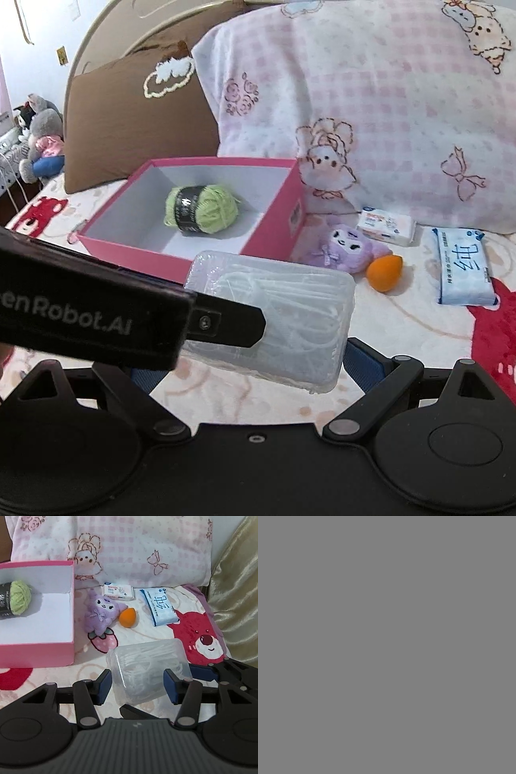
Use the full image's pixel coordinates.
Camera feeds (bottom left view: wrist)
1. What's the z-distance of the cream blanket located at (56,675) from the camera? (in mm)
Depth: 313 mm.
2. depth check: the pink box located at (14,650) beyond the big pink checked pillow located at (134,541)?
nope
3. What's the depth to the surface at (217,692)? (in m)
It's 0.088 m away.
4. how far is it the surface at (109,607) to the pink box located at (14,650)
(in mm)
Looks like 237 mm.
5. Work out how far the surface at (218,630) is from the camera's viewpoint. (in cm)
Somewhere near 51.0 cm.
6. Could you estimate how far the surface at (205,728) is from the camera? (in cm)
The surface at (205,728) sits about 5.3 cm away.
